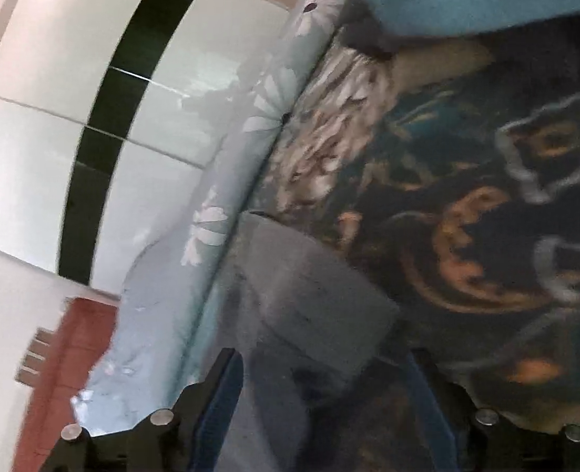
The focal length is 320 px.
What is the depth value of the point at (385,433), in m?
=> approx. 0.116 m
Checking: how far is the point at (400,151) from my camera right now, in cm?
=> approx. 18.5 cm
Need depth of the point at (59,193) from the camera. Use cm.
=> approx. 165.8 cm
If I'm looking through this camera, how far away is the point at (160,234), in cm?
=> approx. 190.3 cm
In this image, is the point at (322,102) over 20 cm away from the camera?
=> yes
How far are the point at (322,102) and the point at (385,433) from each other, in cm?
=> approx. 36.4 cm
